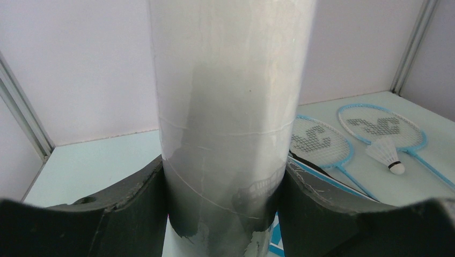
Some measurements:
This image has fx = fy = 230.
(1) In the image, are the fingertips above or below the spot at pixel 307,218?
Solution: above
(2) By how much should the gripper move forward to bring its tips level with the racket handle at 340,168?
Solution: 17.3 centimeters
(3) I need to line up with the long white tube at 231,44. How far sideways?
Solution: 0.3 centimeters to the right
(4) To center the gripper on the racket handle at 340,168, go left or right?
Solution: right
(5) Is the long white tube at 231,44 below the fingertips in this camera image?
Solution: no
